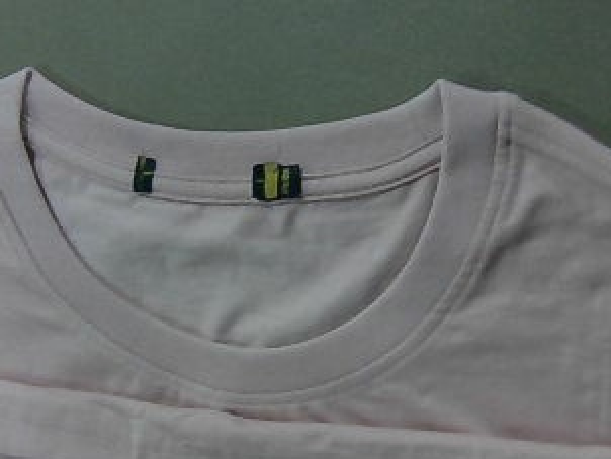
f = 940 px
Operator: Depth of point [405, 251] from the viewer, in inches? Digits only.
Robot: 12.0
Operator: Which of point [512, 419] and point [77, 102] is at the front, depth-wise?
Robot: point [512, 419]
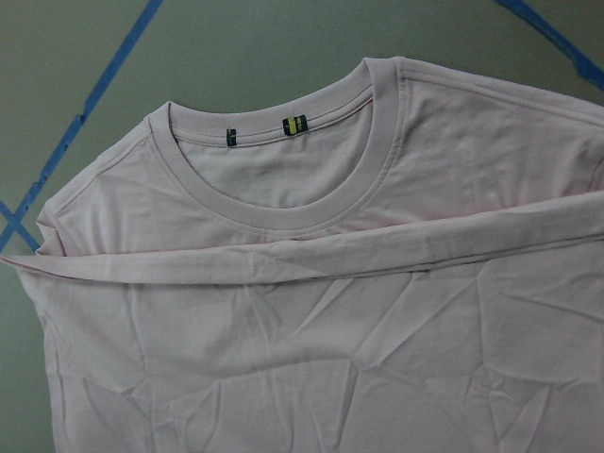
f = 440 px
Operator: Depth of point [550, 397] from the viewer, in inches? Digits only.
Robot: 11.1
